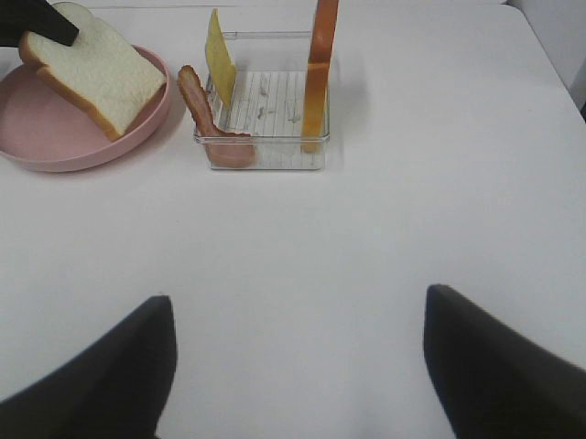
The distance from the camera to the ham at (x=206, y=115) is 439mm.
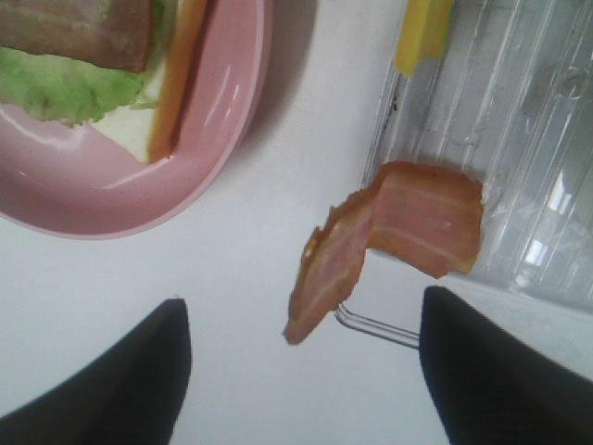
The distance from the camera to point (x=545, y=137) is 183mm.
